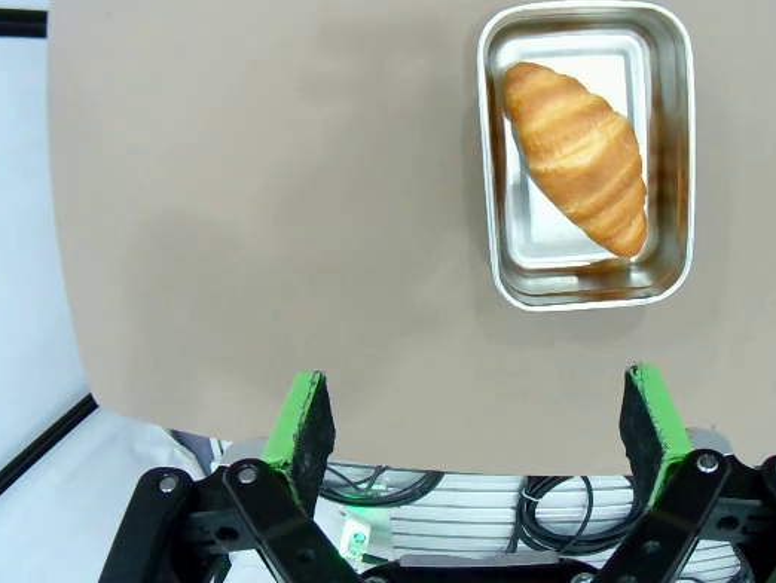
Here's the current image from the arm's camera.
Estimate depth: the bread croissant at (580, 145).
~30.8 cm
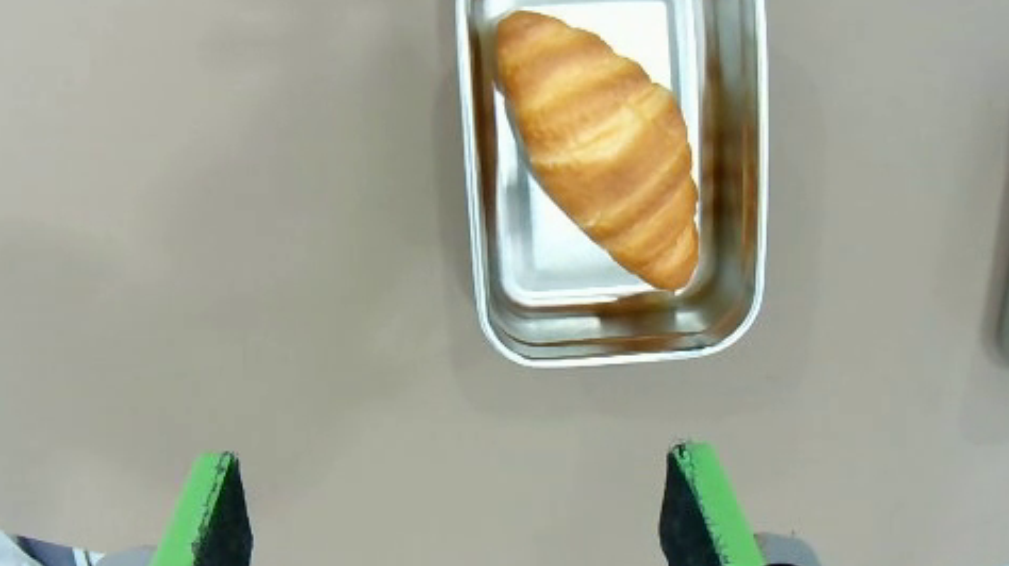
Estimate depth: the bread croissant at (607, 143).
~30.9 cm
